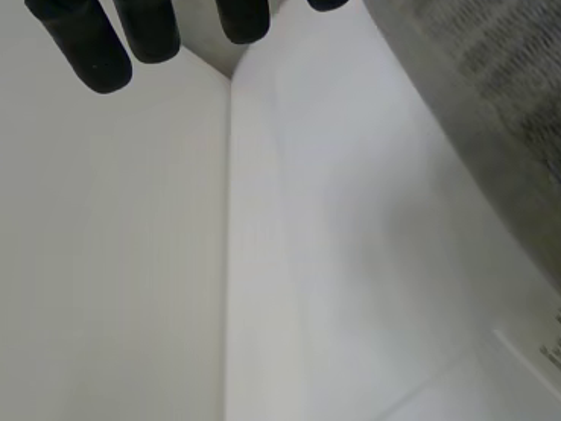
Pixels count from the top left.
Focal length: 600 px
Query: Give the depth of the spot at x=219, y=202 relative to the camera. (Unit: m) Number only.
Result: 0.461
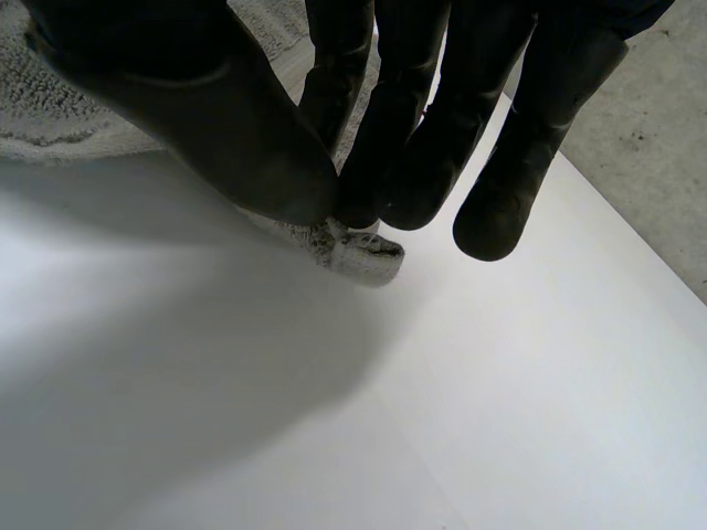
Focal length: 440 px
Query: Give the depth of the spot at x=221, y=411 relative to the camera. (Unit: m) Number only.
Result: 0.134
